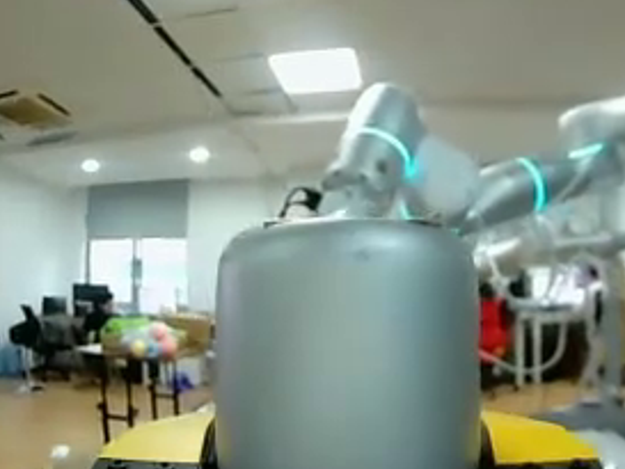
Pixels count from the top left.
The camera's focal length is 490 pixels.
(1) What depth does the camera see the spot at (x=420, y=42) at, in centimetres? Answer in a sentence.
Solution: The estimated depth of the spot at (x=420, y=42) from the camera is 301.1 cm.
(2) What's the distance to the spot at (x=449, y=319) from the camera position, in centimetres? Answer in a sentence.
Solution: The distance from the camera to the spot at (x=449, y=319) is 7.9 cm.
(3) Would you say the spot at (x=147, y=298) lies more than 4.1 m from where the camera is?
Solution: Yes.
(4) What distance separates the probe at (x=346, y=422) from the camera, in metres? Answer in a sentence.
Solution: From the viewpoint of this photo, the probe at (x=346, y=422) is 0.071 m away.
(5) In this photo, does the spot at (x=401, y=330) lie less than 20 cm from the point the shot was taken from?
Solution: Yes.
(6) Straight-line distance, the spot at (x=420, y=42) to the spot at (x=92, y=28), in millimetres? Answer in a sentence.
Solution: The spot at (x=92, y=28) lies at a distance from the spot at (x=420, y=42) of about 2152 mm.
